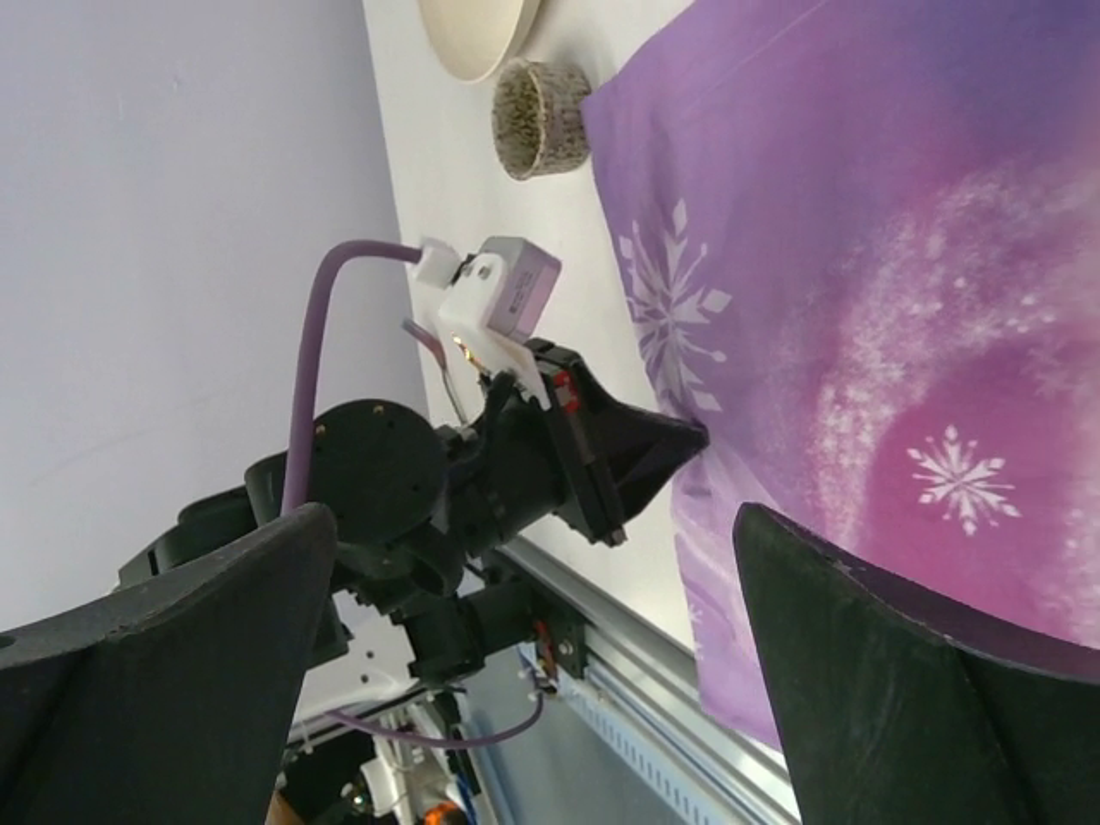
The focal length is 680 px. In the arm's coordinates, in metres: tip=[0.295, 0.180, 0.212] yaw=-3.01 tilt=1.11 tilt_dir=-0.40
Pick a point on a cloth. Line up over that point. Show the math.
Cloth: at (849, 188)
Going straight down, the gripper lands at: (1000, 375)
Error right in the image ≈ -0.075 m
Error up in the image ≈ 0.058 m
Image right, in the arm's axes = (cos(yaw), sin(yaw)) = (cos(-3.01), sin(-3.01)) = (-0.991, -0.131)
Image up, in the arm's axes = (-sin(yaw), cos(yaw)) = (0.131, -0.991)
Move = error right × image right + error up × image up = -0.075 × (-0.991, -0.131) + 0.058 × (0.131, -0.991) = (0.082, -0.048) m
Goal = tip + move = (0.295, 0.180) + (0.082, -0.048) = (0.377, 0.132) m
Distance to move = √(0.082² + (-0.048)²) = 0.095 m
Lined up before moving (within 0.02 m)? 0.095 ≥ 0.02, so no
